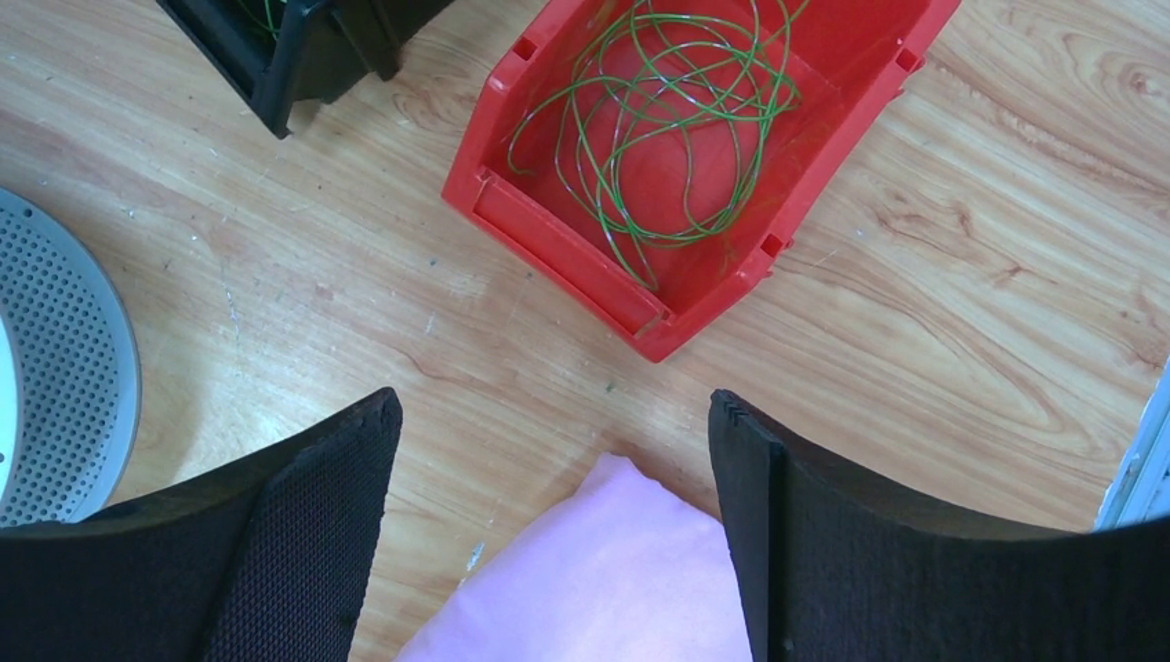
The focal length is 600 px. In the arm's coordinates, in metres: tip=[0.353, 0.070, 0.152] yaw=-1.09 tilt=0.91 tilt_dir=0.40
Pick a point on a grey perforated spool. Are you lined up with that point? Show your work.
Grey perforated spool: at (62, 311)
Going straight down, the gripper lands at: (537, 378)
Error right in the picture: about -0.210 m
Error up in the picture: about 0.030 m
Picture right, in the arm's axes = (cos(yaw), sin(yaw)) = (cos(-1.09), sin(-1.09)) = (0.462, -0.887)
Picture up, in the arm's axes = (-sin(yaw), cos(yaw)) = (0.887, 0.462)
Move = error right * picture right + error up * picture up = -0.210 * (0.462, -0.887) + 0.030 * (0.887, 0.462) = (-0.070, 0.200) m
Target = tip + move = (0.353, 0.070) + (-0.070, 0.200) = (0.283, 0.270) m
Length of the move = sqrt((-0.070)^2 + 0.200^2) = 0.212 m
Lined up (within 0.02 m)? 0.212 >= 0.02, so no
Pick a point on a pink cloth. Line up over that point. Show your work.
Pink cloth: at (607, 586)
Going straight down, the gripper lands at: (537, 378)
Error right in the picture: about 0.029 m
Error up in the picture: about -0.089 m
Picture right, in the arm's axes = (cos(yaw), sin(yaw)) = (cos(-1.09), sin(-1.09)) = (0.462, -0.887)
Picture up, in the arm's axes = (-sin(yaw), cos(yaw)) = (0.887, 0.462)
Move = error right * picture right + error up * picture up = 0.029 * (0.462, -0.887) + (-0.089) * (0.887, 0.462) = (-0.066, -0.067) m
Target = tip + move = (0.353, 0.070) + (-0.066, -0.067) = (0.287, 0.003) m
Length of the move = sqrt((-0.066)^2 + (-0.067)^2) = 0.094 m
Lined up already (within 0.02 m)? 0.094 >= 0.02, so no
